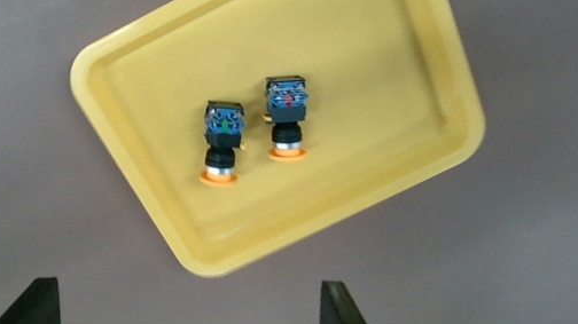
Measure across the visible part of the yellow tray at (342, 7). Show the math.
Real size ≈ 33.3 cm
Opposite edges: (125, 175), (451, 12)
Size in the image = √((451 - 125)² + (175 - 12)²) = 364 px
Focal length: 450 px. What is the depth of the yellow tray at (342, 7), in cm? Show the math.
Distance = focal length × real size / size in the image = 450 × 33.3 / 364 = 41.2 cm
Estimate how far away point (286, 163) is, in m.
0.457
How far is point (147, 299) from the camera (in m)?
0.498
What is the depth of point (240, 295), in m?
0.503
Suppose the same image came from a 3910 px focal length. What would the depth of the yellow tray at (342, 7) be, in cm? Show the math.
Distance = focal length × real size / size in the image = 3910 × 33.3 / 364 = 357.7 cm
